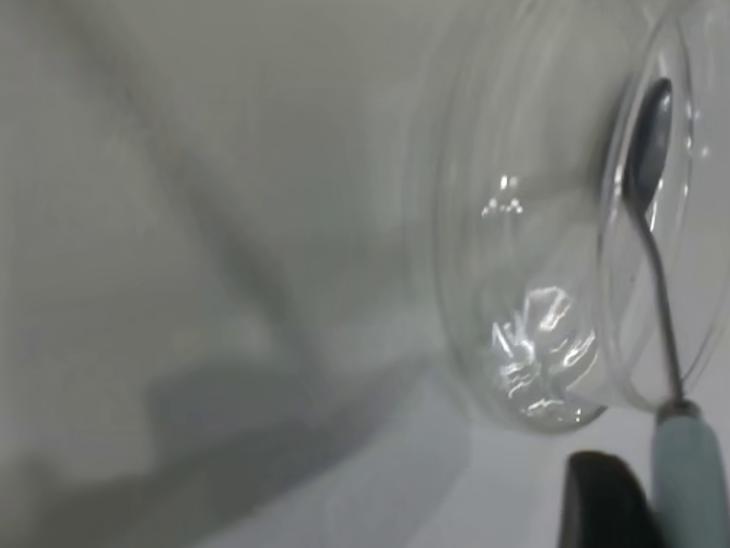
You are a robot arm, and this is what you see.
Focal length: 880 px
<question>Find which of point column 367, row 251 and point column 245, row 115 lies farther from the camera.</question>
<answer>Point column 367, row 251.</answer>
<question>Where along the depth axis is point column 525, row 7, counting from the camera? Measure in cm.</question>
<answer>Around 16.3 centimeters.</answer>
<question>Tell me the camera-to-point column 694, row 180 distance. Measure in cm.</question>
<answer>Around 24.7 centimeters.</answer>
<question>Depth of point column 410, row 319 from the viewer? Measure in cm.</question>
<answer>Around 14.9 centimeters.</answer>
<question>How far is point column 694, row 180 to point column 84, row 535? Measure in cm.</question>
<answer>Around 19.8 centimeters.</answer>
